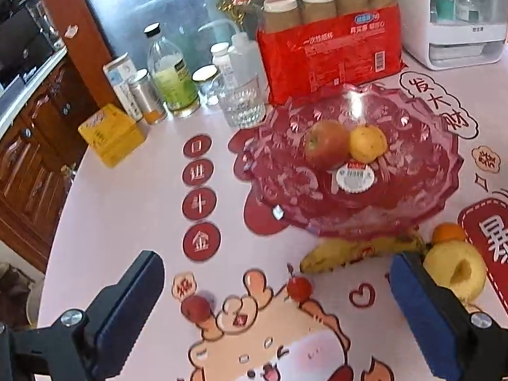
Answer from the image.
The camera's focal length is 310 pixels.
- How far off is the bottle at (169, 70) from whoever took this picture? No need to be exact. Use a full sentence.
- The camera is separated from the bottle at (169, 70) by 0.54 meters.
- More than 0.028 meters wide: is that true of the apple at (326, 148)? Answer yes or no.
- Yes
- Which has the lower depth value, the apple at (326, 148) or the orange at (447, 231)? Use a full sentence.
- Between the orange at (447, 231) and the apple at (326, 148), the nearer to the camera turns out to be the orange.
